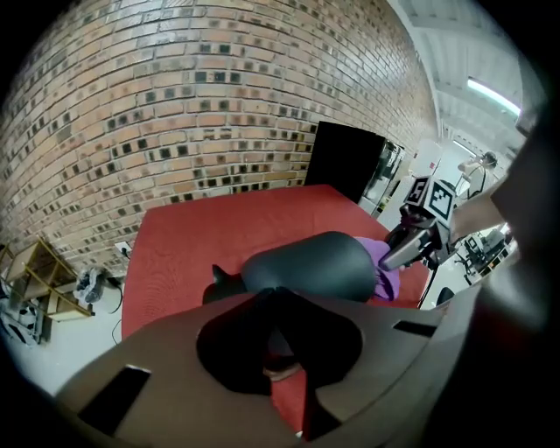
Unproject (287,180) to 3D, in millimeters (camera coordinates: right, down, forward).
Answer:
(77, -259, 853)

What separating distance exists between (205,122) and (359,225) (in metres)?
0.736

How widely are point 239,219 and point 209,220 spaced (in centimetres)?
8.5

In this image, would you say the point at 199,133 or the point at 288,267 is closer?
the point at 288,267

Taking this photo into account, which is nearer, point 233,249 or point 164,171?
point 233,249

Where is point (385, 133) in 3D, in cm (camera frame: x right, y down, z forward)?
(115.5, -91.0, 100.0)

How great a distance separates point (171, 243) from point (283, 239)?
0.933 feet

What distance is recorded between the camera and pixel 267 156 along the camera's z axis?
67.8cm

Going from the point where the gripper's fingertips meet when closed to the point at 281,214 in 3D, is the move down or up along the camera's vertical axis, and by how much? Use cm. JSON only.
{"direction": "up", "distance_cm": 6.8}

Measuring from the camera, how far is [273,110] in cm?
52.9

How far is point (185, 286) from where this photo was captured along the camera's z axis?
20.8 centimetres

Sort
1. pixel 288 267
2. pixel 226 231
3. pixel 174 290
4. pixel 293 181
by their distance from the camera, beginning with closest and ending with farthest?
pixel 288 267
pixel 174 290
pixel 226 231
pixel 293 181

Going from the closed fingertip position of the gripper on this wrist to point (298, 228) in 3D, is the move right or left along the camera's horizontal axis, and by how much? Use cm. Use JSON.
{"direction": "right", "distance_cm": 5.8}

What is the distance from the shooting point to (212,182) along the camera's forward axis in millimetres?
631

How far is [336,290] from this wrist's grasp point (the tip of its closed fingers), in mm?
59

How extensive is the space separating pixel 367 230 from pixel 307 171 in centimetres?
57.8

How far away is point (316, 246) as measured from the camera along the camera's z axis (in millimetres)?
149

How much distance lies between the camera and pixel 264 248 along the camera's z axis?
30.6 centimetres

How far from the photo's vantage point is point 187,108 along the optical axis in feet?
1.220

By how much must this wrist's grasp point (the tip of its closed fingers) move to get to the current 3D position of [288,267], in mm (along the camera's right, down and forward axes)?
(4, -7, 12)

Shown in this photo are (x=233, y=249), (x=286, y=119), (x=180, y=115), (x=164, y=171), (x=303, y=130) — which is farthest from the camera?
(x=303, y=130)

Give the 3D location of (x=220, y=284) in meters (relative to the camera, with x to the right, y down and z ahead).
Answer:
(-0.061, 0.073, 0.131)

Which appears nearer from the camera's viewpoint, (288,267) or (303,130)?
(288,267)

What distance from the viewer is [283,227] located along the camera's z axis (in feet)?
1.211

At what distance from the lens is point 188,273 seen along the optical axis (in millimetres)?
229

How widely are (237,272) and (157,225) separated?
0.281 metres

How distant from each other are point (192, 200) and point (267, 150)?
0.461m
